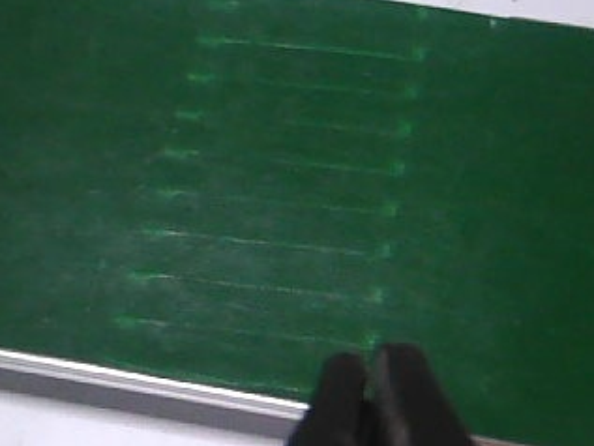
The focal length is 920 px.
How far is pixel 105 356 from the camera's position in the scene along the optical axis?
28.5 cm

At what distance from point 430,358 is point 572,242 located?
6.0cm

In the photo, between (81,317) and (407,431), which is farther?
(81,317)

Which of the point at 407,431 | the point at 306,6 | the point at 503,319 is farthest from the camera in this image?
the point at 306,6

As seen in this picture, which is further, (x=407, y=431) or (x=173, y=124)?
(x=173, y=124)

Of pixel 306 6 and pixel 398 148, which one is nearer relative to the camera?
pixel 398 148

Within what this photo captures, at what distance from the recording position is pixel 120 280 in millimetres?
294

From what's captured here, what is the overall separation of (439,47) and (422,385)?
23.2cm

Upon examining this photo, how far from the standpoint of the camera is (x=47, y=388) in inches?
13.00

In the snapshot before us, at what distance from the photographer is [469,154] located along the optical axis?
11.90 inches

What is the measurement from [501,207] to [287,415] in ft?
0.31

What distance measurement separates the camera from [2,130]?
31.6 cm

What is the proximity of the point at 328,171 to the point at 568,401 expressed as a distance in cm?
10.4

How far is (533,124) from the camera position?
0.30 m

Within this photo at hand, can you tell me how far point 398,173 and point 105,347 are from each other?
0.11 metres

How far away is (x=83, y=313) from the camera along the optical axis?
29.0 cm

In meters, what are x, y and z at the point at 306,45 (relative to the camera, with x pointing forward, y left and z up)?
(0.321, -0.003, 0.062)

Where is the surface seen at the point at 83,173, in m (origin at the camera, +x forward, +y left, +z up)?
(0.308, 0.069, 0.016)

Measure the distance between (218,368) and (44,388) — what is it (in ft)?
0.27

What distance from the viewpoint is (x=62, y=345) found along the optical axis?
0.29 metres

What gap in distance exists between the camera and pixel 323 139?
30.8 cm

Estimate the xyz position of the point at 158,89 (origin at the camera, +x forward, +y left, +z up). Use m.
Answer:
(0.318, 0.047, 0.046)

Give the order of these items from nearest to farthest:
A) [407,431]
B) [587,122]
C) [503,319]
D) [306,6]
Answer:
[407,431] < [503,319] < [587,122] < [306,6]
